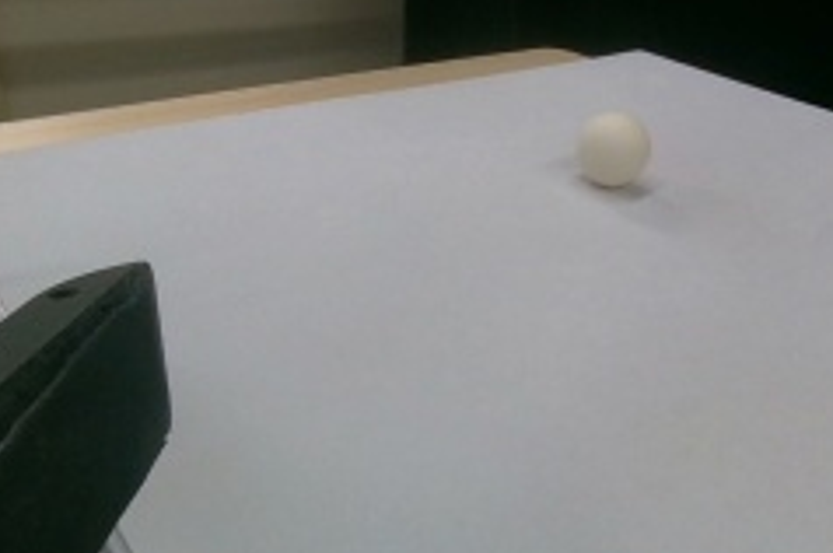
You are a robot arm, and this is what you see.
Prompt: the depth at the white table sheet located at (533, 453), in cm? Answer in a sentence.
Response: Looking through the camera, the white table sheet located at (533, 453) is about 23.1 cm away.

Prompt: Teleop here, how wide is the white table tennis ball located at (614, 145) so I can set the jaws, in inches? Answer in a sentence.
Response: The white table tennis ball located at (614, 145) has a width of 1.4 in.

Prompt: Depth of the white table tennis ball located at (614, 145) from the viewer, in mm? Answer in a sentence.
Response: The distance from the camera to the white table tennis ball located at (614, 145) is 395 mm.

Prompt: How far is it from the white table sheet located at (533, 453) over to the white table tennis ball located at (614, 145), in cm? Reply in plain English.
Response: Straight-line distance, the white table sheet located at (533, 453) to the white table tennis ball located at (614, 145): 20.9 cm.

